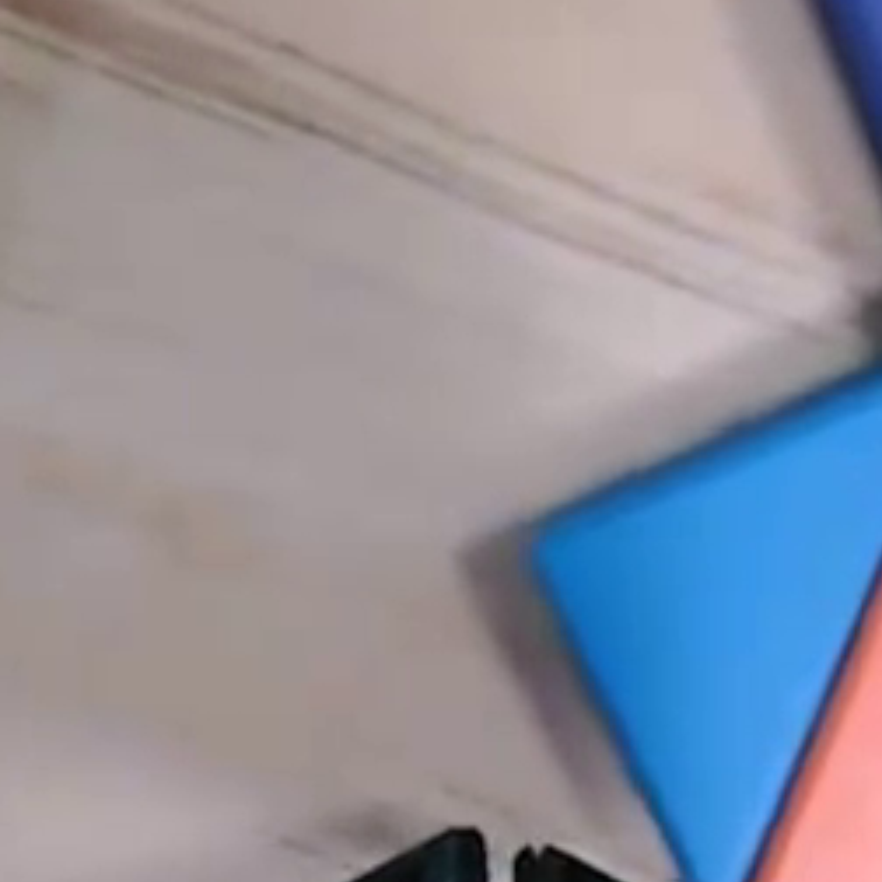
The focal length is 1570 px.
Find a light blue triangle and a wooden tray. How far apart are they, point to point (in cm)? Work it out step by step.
Light blue triangle: pixel (708, 582), depth: about 11.3 cm
Wooden tray: pixel (351, 183), depth: about 11.3 cm
Difference in the image plane: about 3.8 cm
Depth difference = 11.3 - 11.3 = 0.0 cm
Straight-line distance = sqrt(difference in the image plane^2 + depth difference^2) = sqrt(3.8^2 + 0.0^2) = 3.8 cm
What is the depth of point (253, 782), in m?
0.125
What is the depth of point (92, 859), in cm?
12.8
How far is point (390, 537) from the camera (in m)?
0.120
